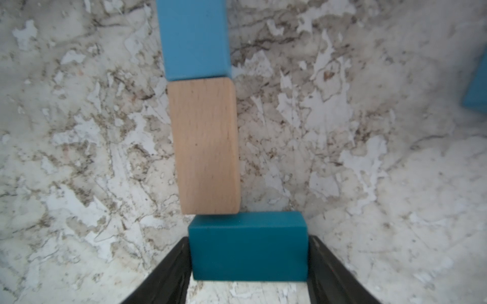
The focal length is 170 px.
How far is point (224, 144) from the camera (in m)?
0.08
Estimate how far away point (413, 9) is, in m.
0.08
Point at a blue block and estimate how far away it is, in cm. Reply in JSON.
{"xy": [252, 246], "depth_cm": 8.3}
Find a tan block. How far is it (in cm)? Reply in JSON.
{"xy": [202, 99], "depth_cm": 7.6}
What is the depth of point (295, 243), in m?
0.08
